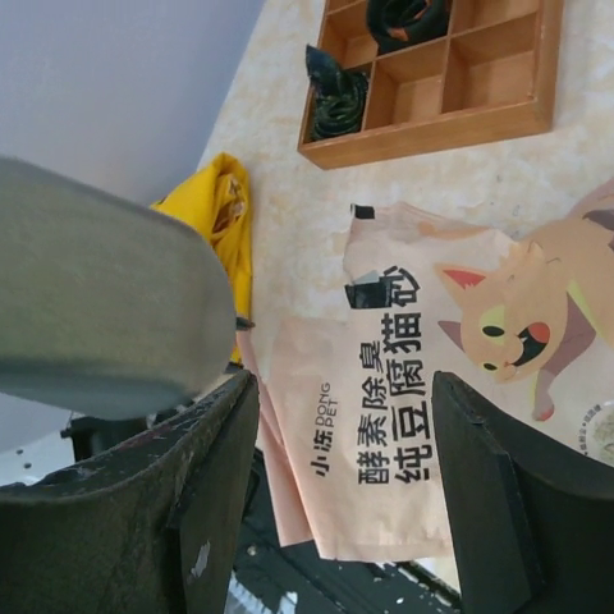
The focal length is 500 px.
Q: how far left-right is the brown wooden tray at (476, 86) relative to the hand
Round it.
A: Around 12 cm right.
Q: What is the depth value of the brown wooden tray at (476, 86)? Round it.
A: Roughly 49 cm from the viewpoint.
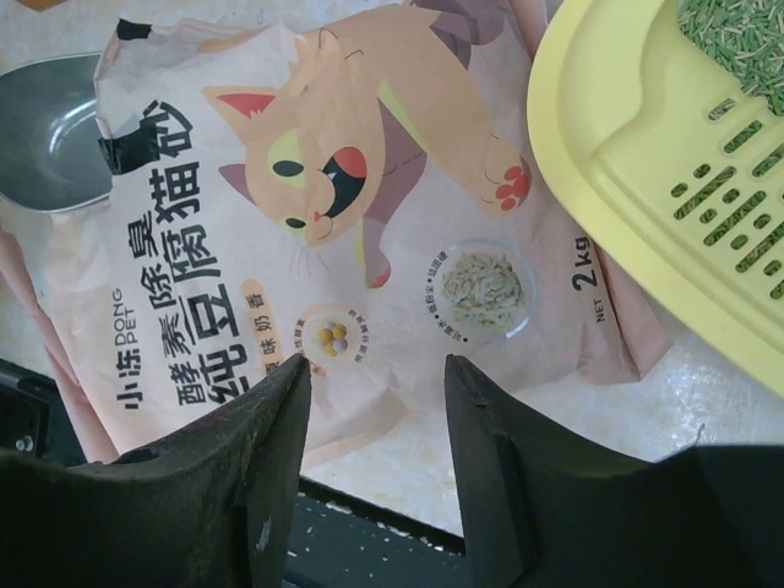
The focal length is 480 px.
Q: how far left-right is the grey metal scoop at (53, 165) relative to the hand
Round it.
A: Around 18 cm left.
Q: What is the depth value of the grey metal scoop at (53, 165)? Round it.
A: Roughly 26 cm from the viewpoint.
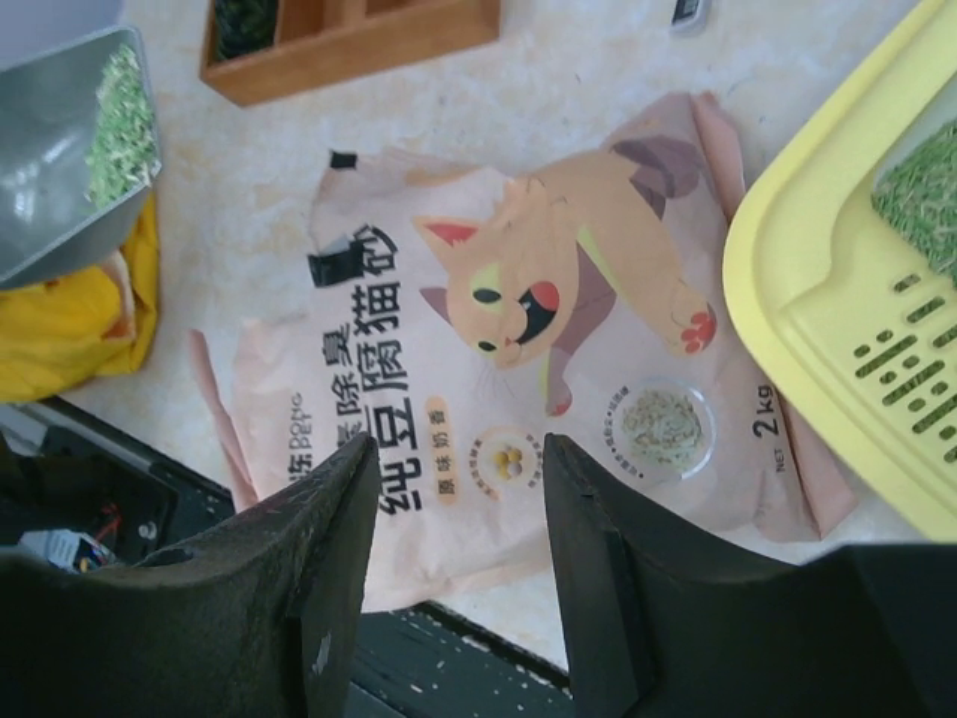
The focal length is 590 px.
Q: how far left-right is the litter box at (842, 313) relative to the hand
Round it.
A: Around 14 cm right.
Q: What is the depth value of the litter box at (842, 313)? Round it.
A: Roughly 22 cm from the viewpoint.
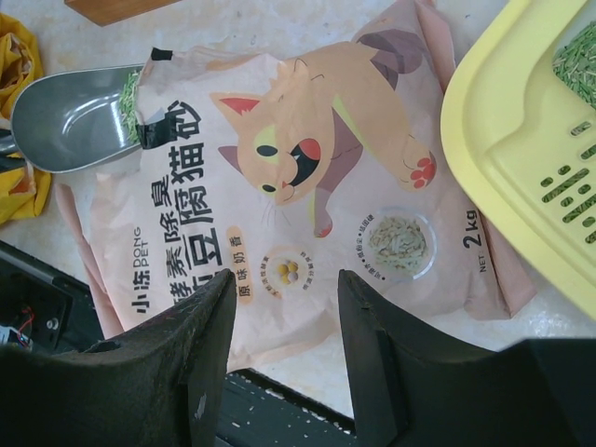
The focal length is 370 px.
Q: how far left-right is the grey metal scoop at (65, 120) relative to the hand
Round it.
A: Around 20 cm left.
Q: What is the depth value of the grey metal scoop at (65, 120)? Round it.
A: Roughly 32 cm from the viewpoint.
